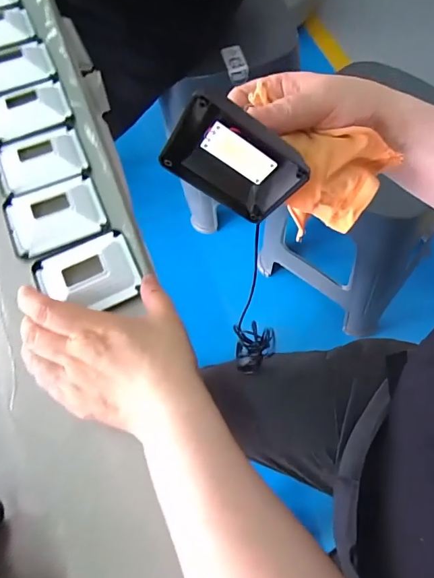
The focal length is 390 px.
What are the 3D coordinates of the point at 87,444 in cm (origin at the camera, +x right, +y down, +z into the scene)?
(-9.0, 11.3, 29.9)

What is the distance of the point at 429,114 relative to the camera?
276 millimetres

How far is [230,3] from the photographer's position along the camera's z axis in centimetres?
74.5

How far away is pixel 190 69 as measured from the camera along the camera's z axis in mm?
828

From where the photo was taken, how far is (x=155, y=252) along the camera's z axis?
39.47 inches

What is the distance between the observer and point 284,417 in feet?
1.505

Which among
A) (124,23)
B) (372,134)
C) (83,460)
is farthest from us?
(124,23)

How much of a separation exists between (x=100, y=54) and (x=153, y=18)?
12.0 centimetres

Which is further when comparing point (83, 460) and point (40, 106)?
point (40, 106)

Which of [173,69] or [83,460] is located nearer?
[83,460]

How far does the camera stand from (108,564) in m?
0.266

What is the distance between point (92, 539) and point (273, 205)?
25.3cm

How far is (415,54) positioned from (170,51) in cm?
164.1

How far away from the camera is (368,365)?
422mm

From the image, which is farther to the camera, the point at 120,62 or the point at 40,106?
the point at 120,62

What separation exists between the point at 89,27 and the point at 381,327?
0.936 metres

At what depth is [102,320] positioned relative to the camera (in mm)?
282

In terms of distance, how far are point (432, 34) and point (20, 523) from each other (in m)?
2.332

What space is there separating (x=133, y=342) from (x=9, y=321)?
0.134m

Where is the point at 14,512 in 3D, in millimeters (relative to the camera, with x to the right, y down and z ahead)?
(-132, 151, 288)

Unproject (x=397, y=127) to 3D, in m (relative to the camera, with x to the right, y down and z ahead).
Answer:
(0.135, -0.120, 0.270)

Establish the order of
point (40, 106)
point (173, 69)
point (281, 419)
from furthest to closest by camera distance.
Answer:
point (173, 69)
point (281, 419)
point (40, 106)

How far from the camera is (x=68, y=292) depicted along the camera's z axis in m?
0.332
